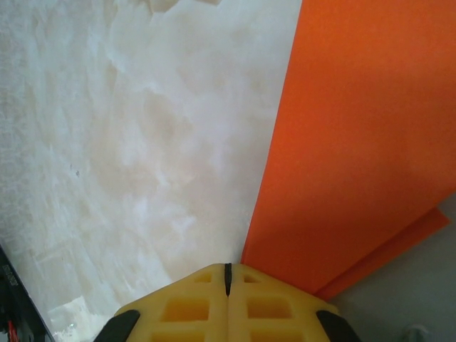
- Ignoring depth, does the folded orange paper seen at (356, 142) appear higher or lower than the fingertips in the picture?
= higher
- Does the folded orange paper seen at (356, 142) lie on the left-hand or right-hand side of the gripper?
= right
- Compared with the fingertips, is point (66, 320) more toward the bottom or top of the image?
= bottom
